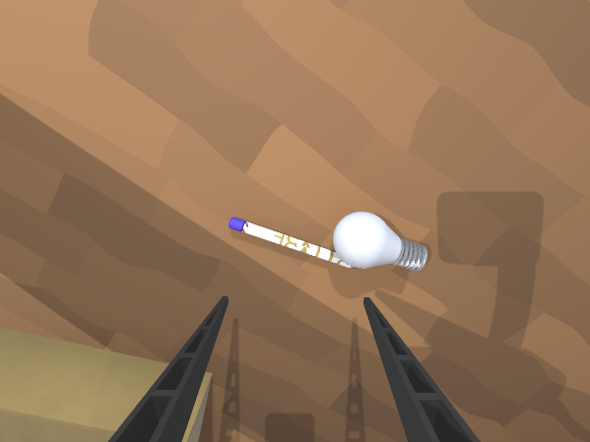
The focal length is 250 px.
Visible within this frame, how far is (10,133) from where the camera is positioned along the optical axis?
0.148 metres

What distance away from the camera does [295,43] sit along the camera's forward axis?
129 mm

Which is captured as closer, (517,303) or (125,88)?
(125,88)

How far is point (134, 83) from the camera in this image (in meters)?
0.137

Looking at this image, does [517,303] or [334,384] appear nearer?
[517,303]

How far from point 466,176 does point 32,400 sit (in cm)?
30.8

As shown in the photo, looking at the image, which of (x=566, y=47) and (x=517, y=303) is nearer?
(x=566, y=47)

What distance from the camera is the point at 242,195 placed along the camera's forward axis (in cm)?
15.7

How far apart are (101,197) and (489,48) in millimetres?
240

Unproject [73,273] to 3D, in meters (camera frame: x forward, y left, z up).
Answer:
(0.179, 0.161, -0.038)

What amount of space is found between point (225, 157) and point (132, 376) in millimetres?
182

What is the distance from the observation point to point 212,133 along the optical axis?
14.5cm

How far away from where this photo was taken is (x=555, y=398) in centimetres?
20.8

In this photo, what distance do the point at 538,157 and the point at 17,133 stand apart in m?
0.310

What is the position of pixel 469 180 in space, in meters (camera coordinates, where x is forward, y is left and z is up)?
(0.151, -0.105, 0.025)

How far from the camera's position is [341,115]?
0.140 meters

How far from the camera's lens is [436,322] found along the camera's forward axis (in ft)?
0.610
